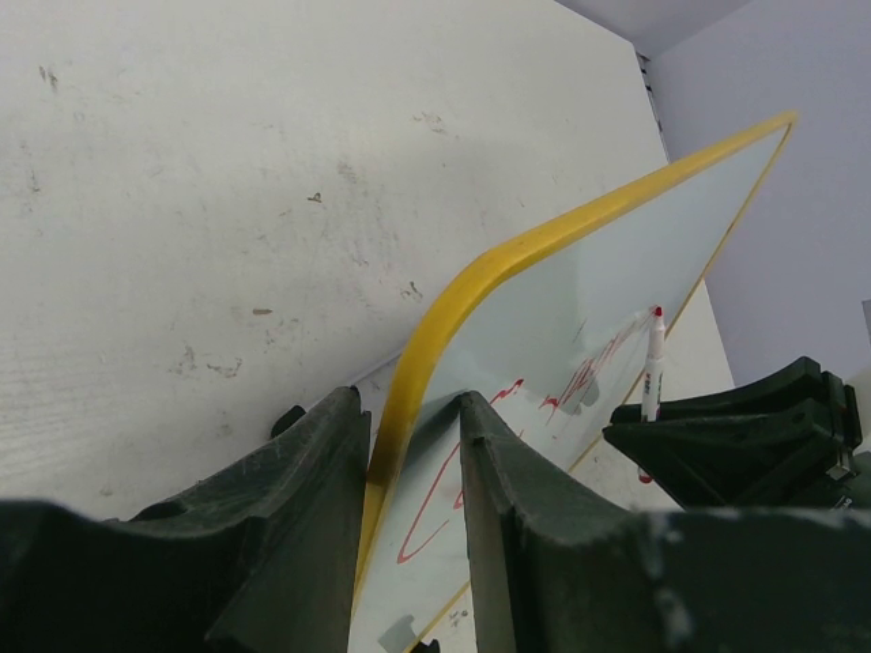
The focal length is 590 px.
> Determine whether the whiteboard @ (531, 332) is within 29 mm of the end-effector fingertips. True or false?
false
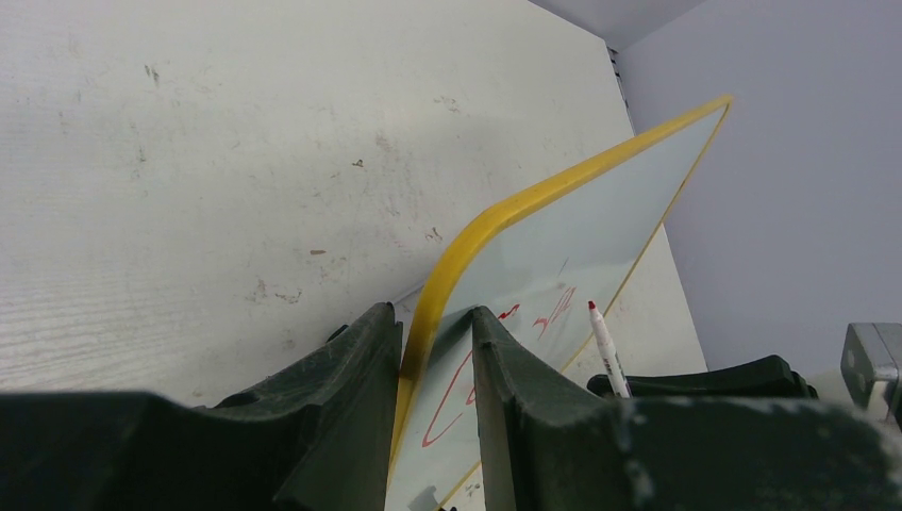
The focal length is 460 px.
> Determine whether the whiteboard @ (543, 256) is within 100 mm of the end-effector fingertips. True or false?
true
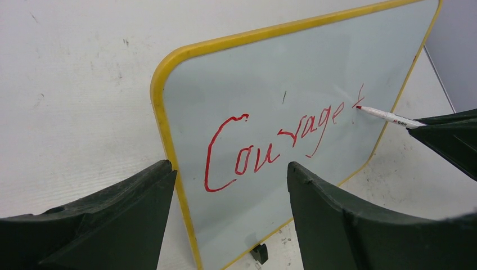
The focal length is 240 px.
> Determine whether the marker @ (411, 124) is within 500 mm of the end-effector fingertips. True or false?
true
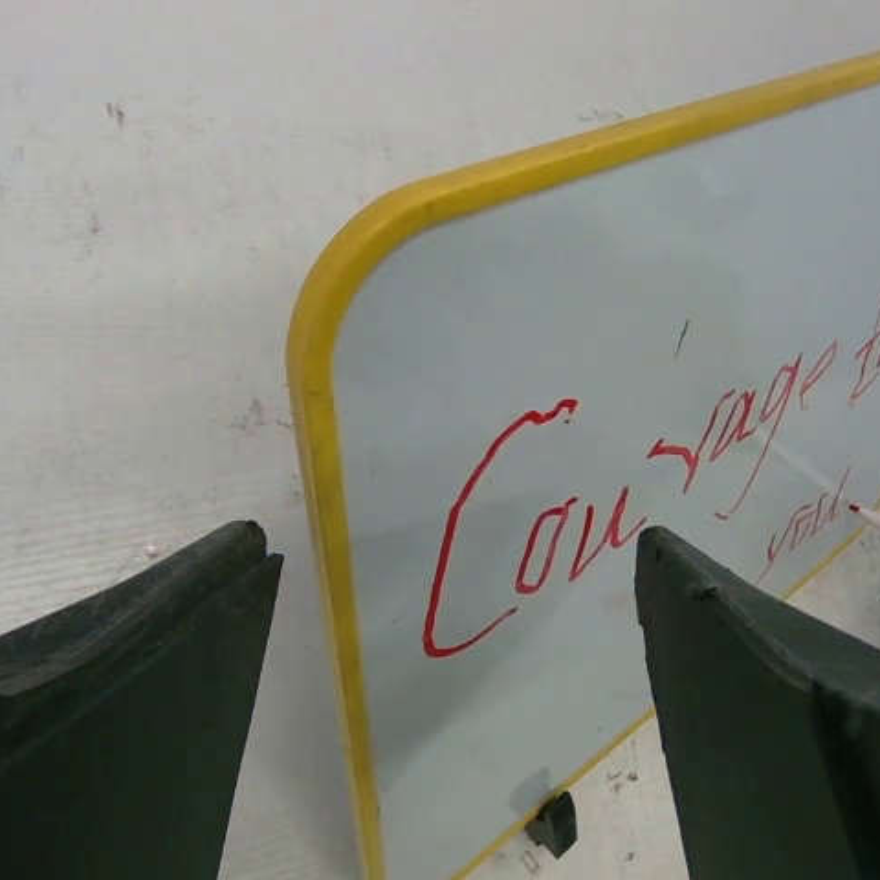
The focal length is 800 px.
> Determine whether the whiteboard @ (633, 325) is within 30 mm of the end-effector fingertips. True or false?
false
